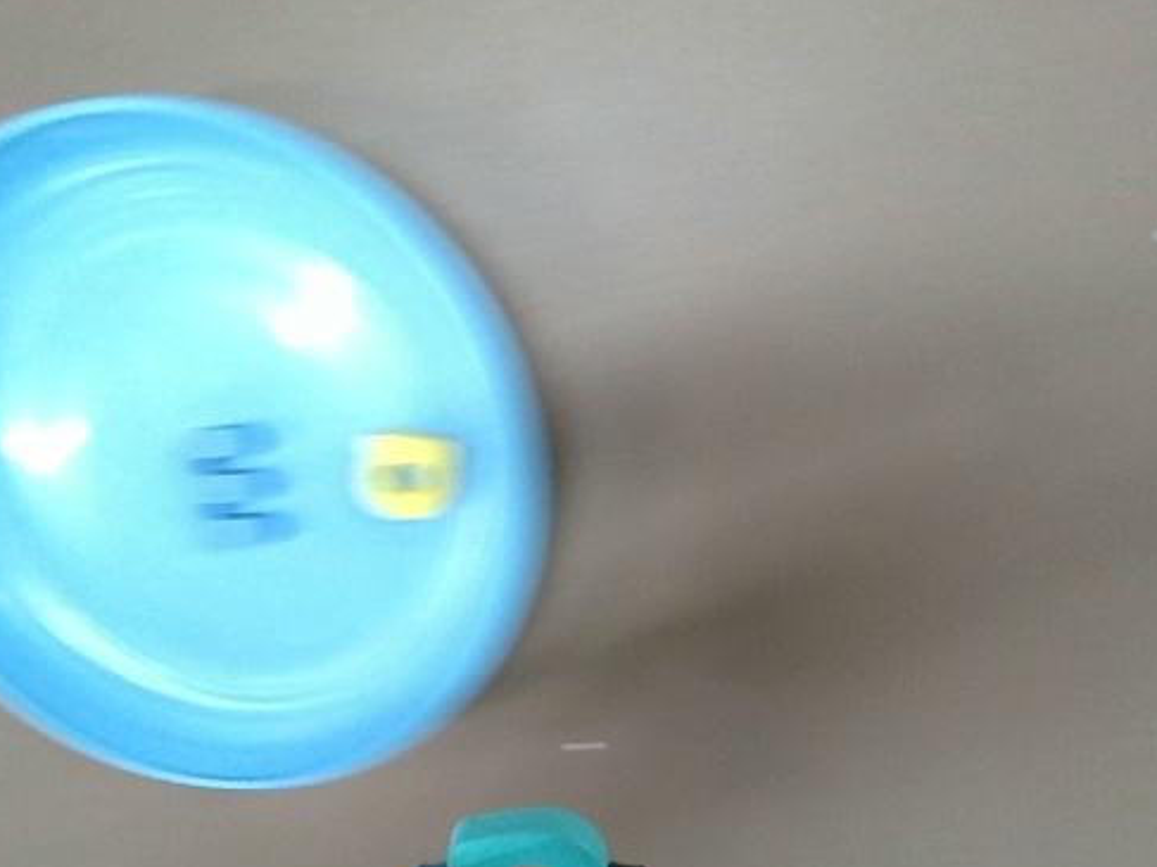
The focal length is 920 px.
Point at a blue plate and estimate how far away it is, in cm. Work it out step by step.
Location: (191, 423)
Edge pixels: (192, 100), (192, 782)
Size in the image = 782 - 100 = 682 px
Actual size ~ 19.9 cm
Distance from the camera = focal length * actual size / size in the image = 920 * 19.9 / 682 = 26.8 cm
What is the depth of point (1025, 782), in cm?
30.3
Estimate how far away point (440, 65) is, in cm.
24.6
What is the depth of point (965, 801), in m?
0.306
